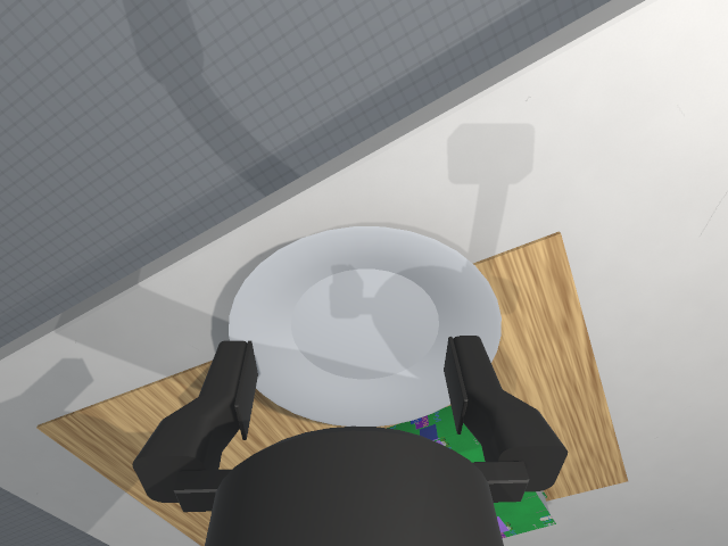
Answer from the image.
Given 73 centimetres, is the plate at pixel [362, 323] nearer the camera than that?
yep

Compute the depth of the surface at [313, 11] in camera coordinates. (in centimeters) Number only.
91.7

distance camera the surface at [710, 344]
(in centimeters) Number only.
35.0

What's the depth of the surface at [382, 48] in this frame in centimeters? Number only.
95.6

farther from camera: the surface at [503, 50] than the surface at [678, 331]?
yep

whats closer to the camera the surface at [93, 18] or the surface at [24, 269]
surface at [93, 18]

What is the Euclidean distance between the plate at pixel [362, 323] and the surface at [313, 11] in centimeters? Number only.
79.3

